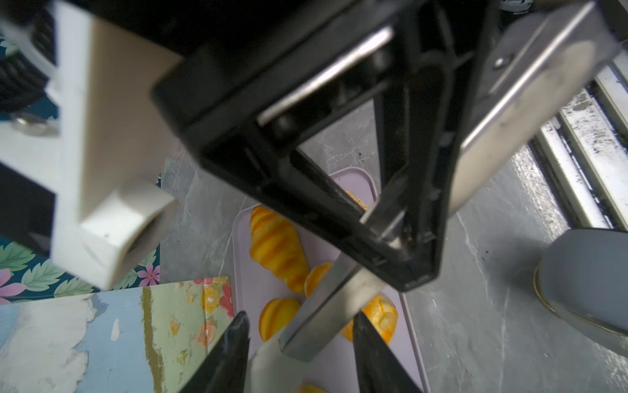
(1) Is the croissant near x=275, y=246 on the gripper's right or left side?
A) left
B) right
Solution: A) left
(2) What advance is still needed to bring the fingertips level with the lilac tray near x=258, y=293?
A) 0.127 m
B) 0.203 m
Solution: B) 0.203 m
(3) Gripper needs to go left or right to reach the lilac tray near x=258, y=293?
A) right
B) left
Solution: B) left
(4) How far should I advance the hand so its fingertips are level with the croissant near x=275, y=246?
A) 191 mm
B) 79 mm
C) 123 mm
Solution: A) 191 mm
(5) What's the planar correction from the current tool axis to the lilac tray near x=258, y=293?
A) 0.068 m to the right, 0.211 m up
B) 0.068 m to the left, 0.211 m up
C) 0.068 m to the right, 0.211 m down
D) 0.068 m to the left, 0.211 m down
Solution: D) 0.068 m to the left, 0.211 m down
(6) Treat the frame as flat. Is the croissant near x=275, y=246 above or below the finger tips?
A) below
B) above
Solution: B) above
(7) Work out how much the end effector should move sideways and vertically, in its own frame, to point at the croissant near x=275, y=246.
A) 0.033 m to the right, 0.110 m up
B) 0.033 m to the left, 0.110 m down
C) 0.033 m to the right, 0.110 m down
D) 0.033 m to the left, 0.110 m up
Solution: B) 0.033 m to the left, 0.110 m down
